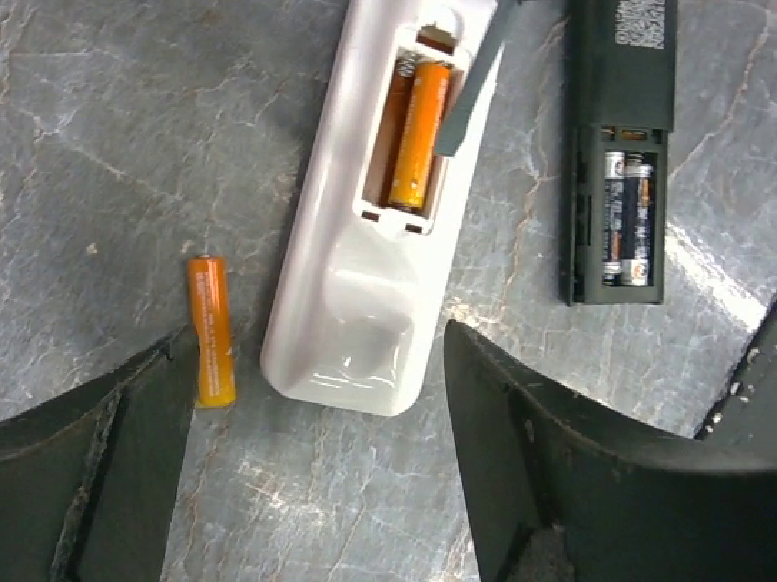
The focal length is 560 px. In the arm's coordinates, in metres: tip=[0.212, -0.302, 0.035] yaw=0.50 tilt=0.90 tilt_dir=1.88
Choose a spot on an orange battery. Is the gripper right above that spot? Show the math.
Orange battery: at (206, 269)
Going straight down, the gripper lands at: (310, 335)
Error right in the image ≈ -0.029 m
Error up in the image ≈ 0.019 m
Image right, in the arm's axes = (cos(yaw), sin(yaw)) = (cos(0.50), sin(0.50)) = (0.878, 0.479)
Image up, in the arm's axes = (-sin(yaw), cos(yaw)) = (-0.479, 0.878)
Move = error right × image right + error up × image up = -0.029 × (0.878, 0.479) + 0.019 × (-0.479, 0.878) = (-0.035, 0.003) m
Goal = tip + move = (0.212, -0.302) + (-0.035, 0.003) = (0.177, -0.299) m
Length of the move = √((-0.035)² + 0.003²) = 0.035 m
Lined up (within 0.02 m)? 0.035 ≥ 0.02, so no
